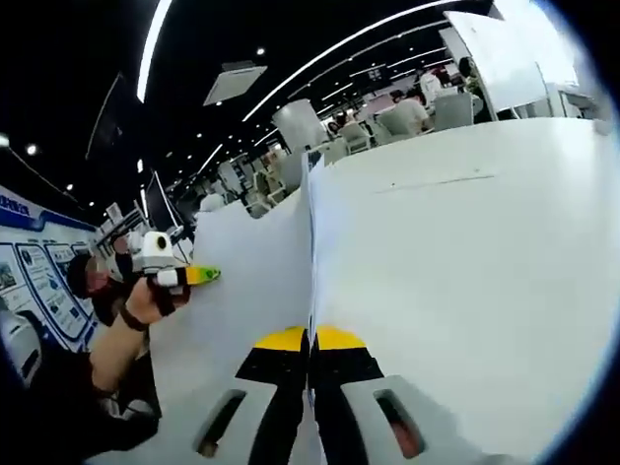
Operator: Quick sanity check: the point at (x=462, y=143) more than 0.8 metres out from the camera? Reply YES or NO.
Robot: NO
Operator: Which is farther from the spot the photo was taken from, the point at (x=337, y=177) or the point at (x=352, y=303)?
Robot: point at (x=337, y=177)
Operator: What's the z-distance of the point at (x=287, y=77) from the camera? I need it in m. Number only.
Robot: 3.691
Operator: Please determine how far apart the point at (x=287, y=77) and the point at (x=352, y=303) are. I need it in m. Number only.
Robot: 5.010
